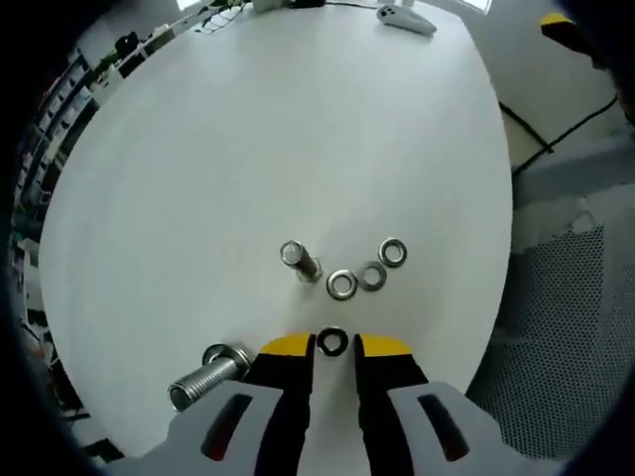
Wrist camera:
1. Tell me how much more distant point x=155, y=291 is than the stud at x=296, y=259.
5.5 centimetres.
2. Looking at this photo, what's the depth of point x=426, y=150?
16.1 centimetres.
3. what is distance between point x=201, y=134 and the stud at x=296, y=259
19.3 centimetres.
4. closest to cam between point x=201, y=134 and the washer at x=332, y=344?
The washer at x=332, y=344.
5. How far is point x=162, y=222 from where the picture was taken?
14.5 centimetres.
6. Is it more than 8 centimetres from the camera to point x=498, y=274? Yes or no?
Yes.
